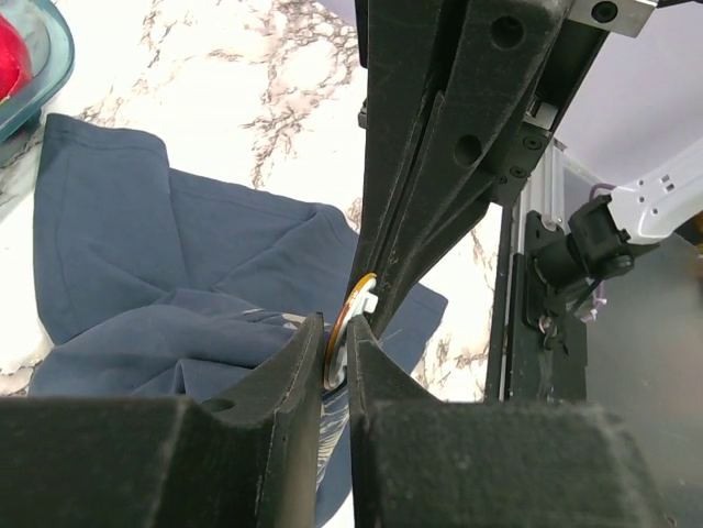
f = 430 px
Input: Estimate the distance from the camera to point (185,41).
(A) 79.3 centimetres (B) 48.0 centimetres
Output: B
Input: depth of point (152,205)
(A) 37.5 centimetres (B) 79.1 centimetres
Output: A
Input: How far from point (152,205) is point (618,465)?
(A) 20.3 centimetres (B) 40.2 centimetres
Output: B
Input: what is distance of point (602,185) to the camera
(A) 76.7 centimetres (B) 111.1 centimetres (C) 233.4 centimetres (D) 161.0 centimetres
Output: A
Input: Compute the depth of point (219,77) in camera coordinates.
(A) 48.1 centimetres (B) 100.0 centimetres
Output: A
